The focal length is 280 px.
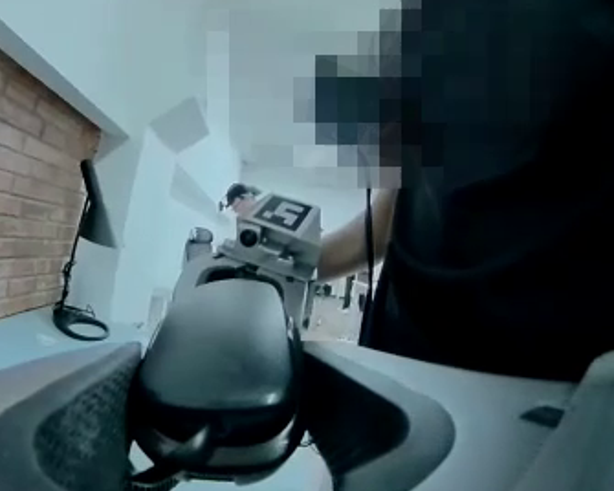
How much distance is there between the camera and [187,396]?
3.19 inches

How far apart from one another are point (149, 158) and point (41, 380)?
105.1 cm

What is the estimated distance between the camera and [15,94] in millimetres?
347

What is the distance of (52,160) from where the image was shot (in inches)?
21.72

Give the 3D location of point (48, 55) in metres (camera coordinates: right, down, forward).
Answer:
(-0.512, -0.395, 0.321)

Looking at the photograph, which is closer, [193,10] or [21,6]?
[21,6]

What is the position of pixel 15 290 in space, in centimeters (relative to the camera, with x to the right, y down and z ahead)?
(-78.5, 16.4, 49.8)

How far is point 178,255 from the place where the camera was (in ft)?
7.91

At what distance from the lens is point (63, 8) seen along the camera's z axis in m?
0.30

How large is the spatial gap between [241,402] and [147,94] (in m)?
1.09

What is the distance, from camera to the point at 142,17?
0.63 meters

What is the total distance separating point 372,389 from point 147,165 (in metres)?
1.07

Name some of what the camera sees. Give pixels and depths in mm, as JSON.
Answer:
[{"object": "telephone", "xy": [215, 361], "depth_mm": 93}]

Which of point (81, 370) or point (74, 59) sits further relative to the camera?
point (74, 59)

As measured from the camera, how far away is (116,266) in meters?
0.80

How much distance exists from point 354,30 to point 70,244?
1.53 m

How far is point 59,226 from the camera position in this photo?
659 mm

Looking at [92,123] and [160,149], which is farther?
[160,149]
